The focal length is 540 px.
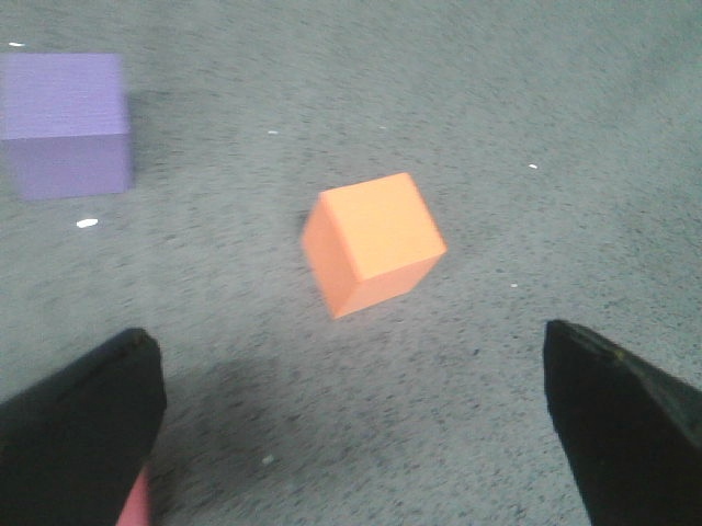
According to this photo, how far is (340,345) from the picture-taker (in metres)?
0.331

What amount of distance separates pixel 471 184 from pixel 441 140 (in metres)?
0.045

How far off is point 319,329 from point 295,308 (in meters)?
0.020

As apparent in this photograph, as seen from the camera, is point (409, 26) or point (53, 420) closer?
point (53, 420)

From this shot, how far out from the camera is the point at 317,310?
337mm

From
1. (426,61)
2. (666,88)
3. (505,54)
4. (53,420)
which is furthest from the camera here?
(666,88)

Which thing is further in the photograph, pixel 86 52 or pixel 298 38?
pixel 298 38

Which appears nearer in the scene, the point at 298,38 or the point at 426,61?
the point at 298,38

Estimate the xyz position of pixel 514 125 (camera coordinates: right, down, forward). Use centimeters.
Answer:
(14.3, -10.0, 47.5)

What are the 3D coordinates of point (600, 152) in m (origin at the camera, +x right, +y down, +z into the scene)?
(0.225, -0.078, 0.490)

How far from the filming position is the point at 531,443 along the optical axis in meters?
0.335

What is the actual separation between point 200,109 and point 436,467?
284 millimetres

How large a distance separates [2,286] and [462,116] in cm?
35.4

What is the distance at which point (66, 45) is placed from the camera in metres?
0.378

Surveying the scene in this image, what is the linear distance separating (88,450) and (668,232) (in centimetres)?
49.6

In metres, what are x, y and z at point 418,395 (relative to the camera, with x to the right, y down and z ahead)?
(0.041, 0.096, 0.330)

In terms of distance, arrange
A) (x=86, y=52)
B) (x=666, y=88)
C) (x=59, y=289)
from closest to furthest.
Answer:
1. (x=59, y=289)
2. (x=86, y=52)
3. (x=666, y=88)

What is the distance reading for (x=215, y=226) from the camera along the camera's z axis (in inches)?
13.58

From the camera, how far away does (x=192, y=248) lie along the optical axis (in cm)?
33.3

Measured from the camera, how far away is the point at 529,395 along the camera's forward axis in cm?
35.1

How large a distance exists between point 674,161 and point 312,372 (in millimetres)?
411

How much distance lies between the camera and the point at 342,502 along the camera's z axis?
0.289m

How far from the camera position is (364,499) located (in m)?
0.293
